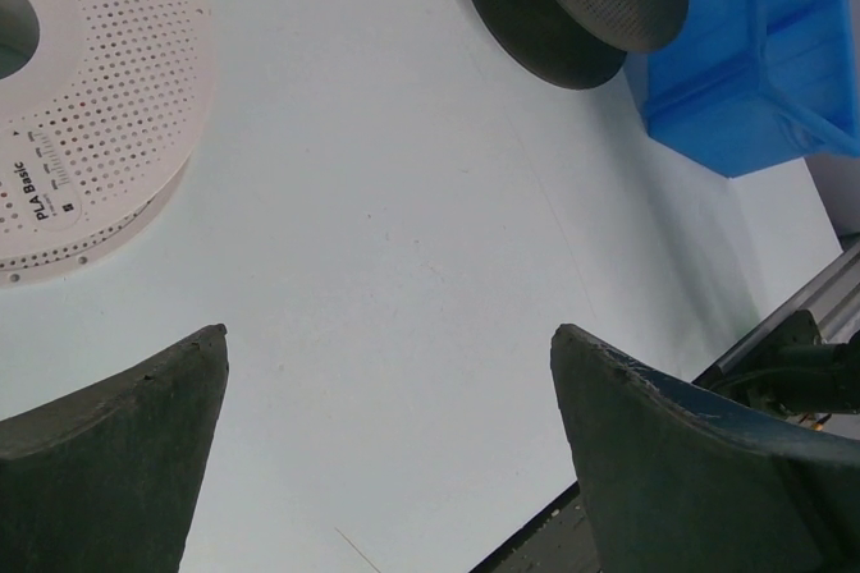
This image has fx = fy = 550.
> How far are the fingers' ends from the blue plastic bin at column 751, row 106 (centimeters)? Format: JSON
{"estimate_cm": 44.7}
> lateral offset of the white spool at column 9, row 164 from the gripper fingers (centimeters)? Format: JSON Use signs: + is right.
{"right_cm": -15.1}
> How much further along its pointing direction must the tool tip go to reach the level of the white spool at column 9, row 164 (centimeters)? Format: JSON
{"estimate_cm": 8.9}
